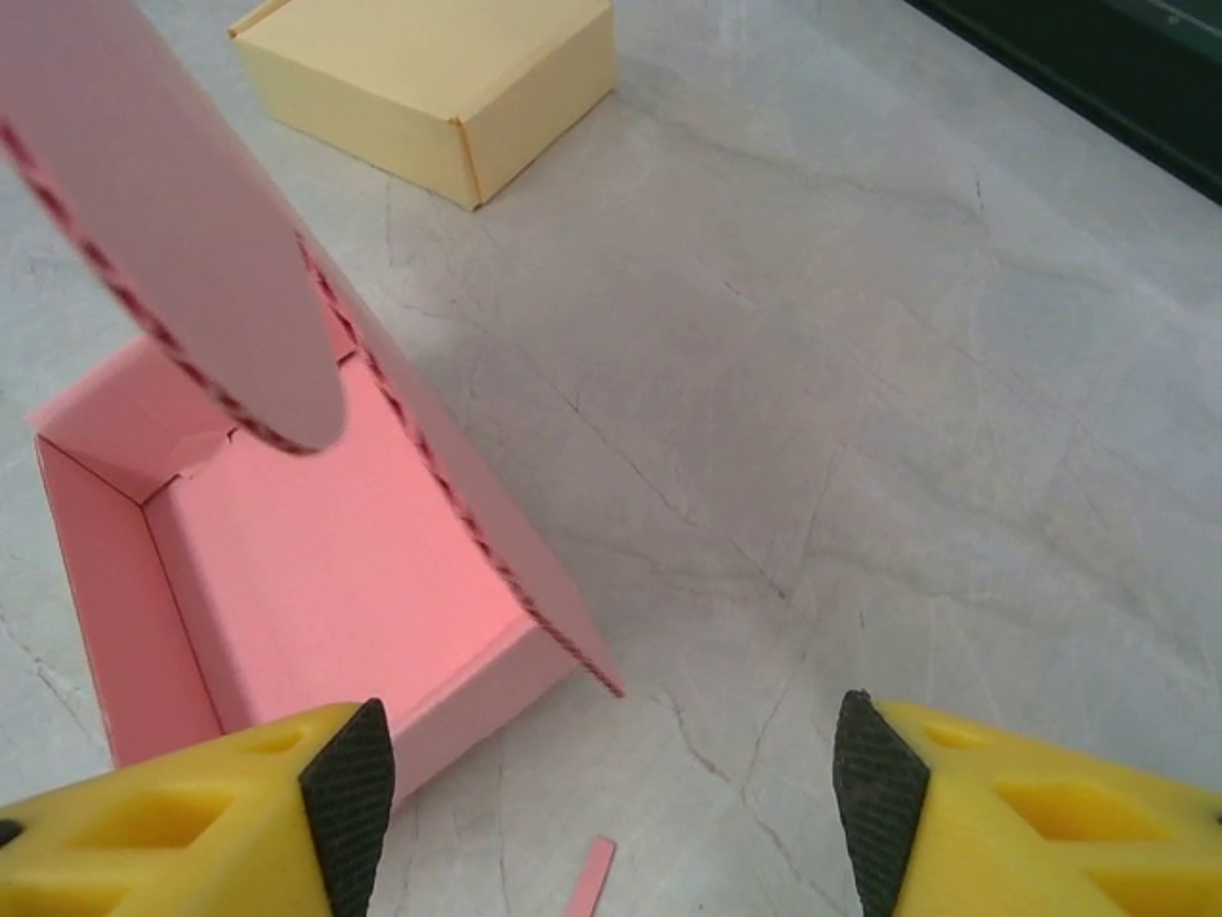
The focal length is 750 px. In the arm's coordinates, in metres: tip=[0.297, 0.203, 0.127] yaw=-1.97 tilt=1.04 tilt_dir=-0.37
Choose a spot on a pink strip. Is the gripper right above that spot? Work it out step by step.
Pink strip: pixel (596, 874)
Going straight down, the gripper lands at: (640, 848)
Error right in the image ≈ -0.012 m
Error up in the image ≈ -0.006 m
Image right, in the arm's axes = (cos(yaw), sin(yaw)) = (cos(-1.97), sin(-1.97)) = (-0.389, -0.921)
Image up, in the arm's axes = (-sin(yaw), cos(yaw)) = (0.921, -0.389)
Move = error right × image right + error up × image up = -0.012 × (-0.389, -0.921) + (-0.006) × (0.921, -0.389) = (-0.001, 0.013) m
New position = tip + move = (0.297, 0.203) + (-0.001, 0.013) = (0.296, 0.216) m
Length of the move = √((-0.001)² + 0.013²) = 0.013 m
Lined up (within 0.02 m)? 0.013 < 0.02, so yes
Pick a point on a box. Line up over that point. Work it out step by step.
Box: pixel (447, 94)
Going straight down, the gripper lands at: (640, 848)
Error right in the image ≈ -0.069 m
Error up in the image ≈ 0.272 m
Image right, in the arm's axes = (cos(yaw), sin(yaw)) = (cos(-1.97), sin(-1.97)) = (-0.389, -0.921)
Image up, in the arm's axes = (-sin(yaw), cos(yaw)) = (0.921, -0.389)
Move = error right × image right + error up × image up = -0.069 × (-0.389, -0.921) + 0.272 × (0.921, -0.389) = (0.277, -0.042) m
New position = tip + move = (0.297, 0.203) + (0.277, -0.042) = (0.574, 0.161) m
Length of the move = √(0.277² + (-0.042)²) = 0.280 m
Lined up already (within 0.02 m)? 0.280 ≥ 0.02, so no
